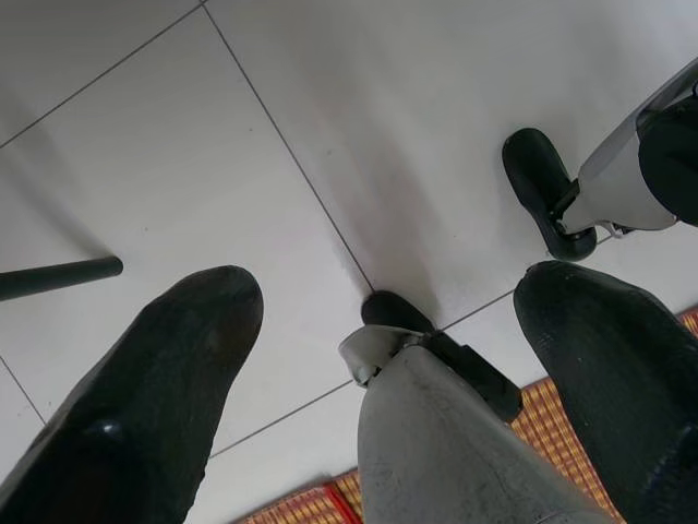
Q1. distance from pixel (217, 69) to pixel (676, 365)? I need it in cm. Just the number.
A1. 63.8

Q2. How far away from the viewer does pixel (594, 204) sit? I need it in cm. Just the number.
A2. 48.4

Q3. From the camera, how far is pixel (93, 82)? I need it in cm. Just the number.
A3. 60.7

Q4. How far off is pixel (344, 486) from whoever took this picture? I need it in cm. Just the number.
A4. 66.8

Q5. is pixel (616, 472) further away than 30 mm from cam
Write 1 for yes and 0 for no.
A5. 1

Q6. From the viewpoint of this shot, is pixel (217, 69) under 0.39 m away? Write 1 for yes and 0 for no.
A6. 0

